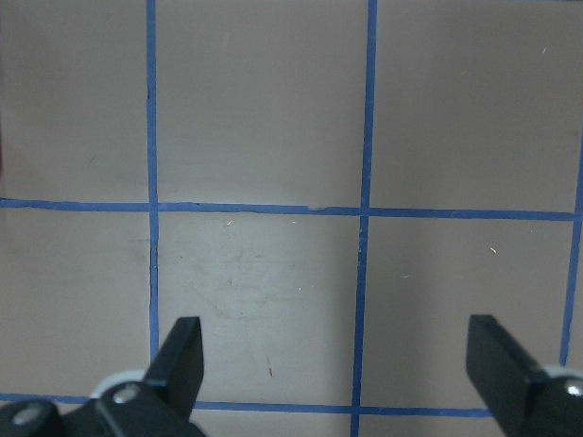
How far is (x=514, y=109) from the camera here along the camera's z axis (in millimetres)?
475

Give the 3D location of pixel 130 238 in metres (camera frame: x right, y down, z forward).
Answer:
(-0.183, 0.023, 0.509)

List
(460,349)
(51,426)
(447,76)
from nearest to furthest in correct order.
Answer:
(51,426) < (447,76) < (460,349)

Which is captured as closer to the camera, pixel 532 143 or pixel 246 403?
pixel 532 143

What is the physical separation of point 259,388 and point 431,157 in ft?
1.093

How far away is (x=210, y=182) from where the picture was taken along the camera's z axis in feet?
1.633

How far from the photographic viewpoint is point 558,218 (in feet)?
1.597

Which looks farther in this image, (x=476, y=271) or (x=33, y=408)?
(x=476, y=271)

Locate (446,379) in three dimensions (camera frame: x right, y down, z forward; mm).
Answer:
(182, 190, 514)

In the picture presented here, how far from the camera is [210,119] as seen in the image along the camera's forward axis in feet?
1.605

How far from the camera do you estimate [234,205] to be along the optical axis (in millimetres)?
500

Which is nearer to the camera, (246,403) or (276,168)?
(276,168)

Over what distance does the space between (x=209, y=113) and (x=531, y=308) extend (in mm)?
427

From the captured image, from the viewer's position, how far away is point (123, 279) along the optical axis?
20.28 inches

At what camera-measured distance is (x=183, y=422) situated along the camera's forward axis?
8.3cm

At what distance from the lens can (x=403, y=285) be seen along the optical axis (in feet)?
1.650

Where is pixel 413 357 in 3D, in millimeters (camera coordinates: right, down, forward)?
(142, 162, 513)

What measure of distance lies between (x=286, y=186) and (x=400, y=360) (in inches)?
9.52

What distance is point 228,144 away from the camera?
492mm

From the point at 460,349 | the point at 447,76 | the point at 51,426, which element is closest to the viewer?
the point at 51,426

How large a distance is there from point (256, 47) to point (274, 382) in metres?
0.382

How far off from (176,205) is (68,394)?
0.875 feet

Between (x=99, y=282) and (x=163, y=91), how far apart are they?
0.231 meters
